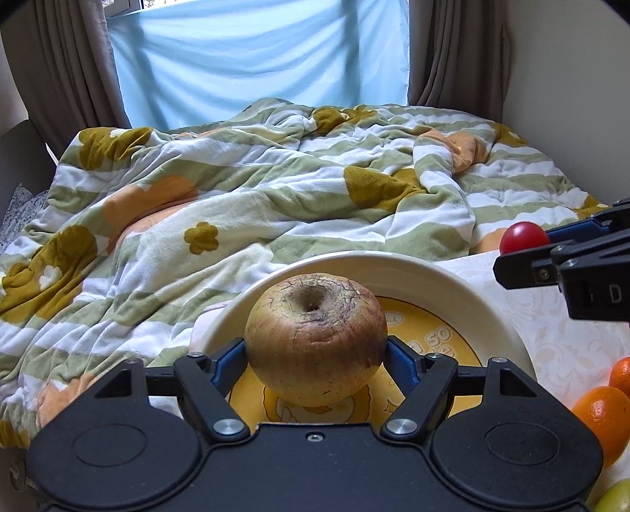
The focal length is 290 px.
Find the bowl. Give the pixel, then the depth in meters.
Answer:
(453,284), 0.172 meters

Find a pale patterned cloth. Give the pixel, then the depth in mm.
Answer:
(559, 335), 169 mm

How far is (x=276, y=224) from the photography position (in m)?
0.538

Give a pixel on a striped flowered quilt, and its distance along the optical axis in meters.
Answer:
[276,197], 0.545 meters

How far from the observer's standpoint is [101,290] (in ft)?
1.627

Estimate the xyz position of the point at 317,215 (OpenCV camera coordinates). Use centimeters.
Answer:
(0.6, -11.4, 55.5)

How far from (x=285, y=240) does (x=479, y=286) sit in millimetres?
371

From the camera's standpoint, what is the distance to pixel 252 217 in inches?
20.76

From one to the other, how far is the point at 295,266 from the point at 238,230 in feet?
1.174

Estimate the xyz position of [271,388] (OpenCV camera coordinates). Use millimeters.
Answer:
(-20, 52, 127)

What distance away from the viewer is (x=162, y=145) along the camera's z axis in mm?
599

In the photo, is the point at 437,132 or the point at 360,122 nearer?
the point at 437,132

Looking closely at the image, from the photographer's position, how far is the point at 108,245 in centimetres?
55.9

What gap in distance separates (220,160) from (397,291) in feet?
1.952

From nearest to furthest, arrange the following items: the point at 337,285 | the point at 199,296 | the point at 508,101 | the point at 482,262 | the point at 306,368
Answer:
the point at 306,368 → the point at 337,285 → the point at 482,262 → the point at 199,296 → the point at 508,101

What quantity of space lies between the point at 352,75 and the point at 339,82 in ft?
0.225

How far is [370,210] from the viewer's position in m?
0.552

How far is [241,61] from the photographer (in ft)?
3.163

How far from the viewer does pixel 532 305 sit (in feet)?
0.623

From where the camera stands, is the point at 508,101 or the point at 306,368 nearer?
the point at 306,368

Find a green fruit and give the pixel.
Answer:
(616, 498)
